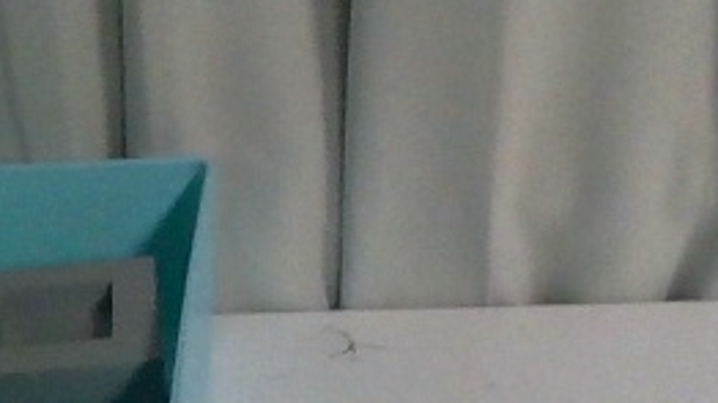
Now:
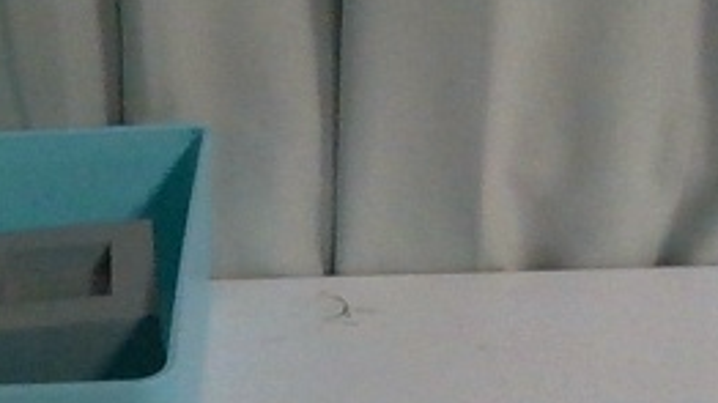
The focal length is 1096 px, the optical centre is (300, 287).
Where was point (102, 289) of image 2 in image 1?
[104, 331]
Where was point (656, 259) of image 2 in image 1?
[667, 293]
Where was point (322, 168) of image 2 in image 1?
[327, 200]
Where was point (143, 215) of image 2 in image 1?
[146, 252]
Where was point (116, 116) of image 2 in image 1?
[118, 146]
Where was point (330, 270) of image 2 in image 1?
[335, 304]
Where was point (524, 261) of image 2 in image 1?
[533, 296]
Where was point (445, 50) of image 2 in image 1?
[453, 81]
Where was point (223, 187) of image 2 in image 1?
[227, 220]
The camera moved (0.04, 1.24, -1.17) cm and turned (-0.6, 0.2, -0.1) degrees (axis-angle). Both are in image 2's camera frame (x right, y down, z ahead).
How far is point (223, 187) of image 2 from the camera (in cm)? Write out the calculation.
Same point in image 1: (227, 220)
Lens distortion: small
Corrected for the turn = (227, 220) rotated by (0.6, -0.2, 0.1) degrees = (223, 208)
Parallax in y = 208 - 187 = 21 px
Pixels from centre = 208 - 287 = -79 px
Depth = (focal length * move down - pixels from centre * move ahead) / parallax = (1096 * 1.24 - (-79) * (-1.17)) / 21 = (1359.04 - 92.43) / 21 = 1266.61 / 21 = 60.3 cm
